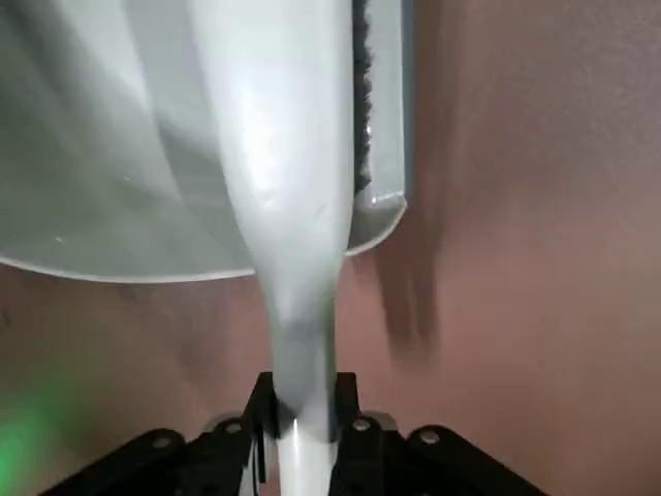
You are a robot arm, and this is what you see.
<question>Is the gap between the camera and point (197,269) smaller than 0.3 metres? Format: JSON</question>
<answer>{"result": true}</answer>
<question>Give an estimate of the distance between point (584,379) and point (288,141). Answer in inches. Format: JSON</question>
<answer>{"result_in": 9.1}</answer>
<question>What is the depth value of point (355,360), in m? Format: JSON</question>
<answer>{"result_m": 0.239}</answer>
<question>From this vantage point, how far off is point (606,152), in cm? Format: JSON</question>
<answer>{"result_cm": 16.2}</answer>
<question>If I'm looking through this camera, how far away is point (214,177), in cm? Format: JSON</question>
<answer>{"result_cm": 18.1}</answer>
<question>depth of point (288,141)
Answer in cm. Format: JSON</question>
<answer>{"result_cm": 11.2}</answer>
